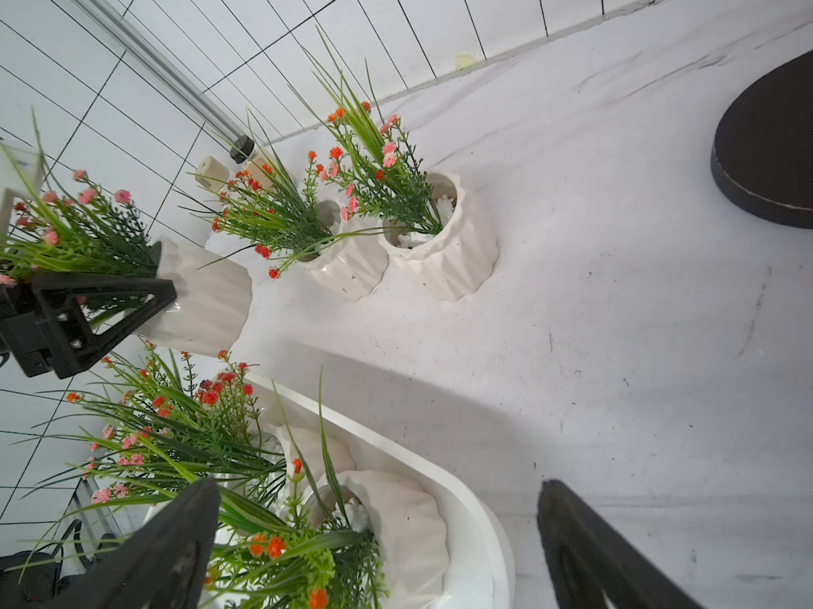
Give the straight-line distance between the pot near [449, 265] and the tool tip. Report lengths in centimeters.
21.7

